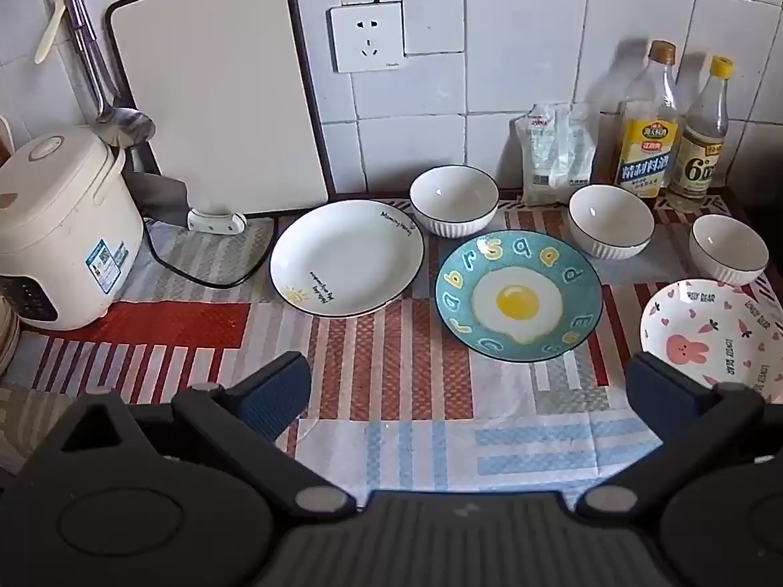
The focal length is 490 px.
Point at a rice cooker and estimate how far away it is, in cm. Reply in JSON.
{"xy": [53, 229], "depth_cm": 44.3}
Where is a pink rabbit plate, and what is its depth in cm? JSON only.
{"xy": [715, 339], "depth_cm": 53.7}
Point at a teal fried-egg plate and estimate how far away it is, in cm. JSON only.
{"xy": [518, 294], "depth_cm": 59.3}
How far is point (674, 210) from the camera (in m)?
0.706
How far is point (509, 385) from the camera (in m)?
0.511
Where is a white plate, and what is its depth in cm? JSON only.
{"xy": [346, 258], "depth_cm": 63.4}
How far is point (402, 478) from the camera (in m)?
0.439
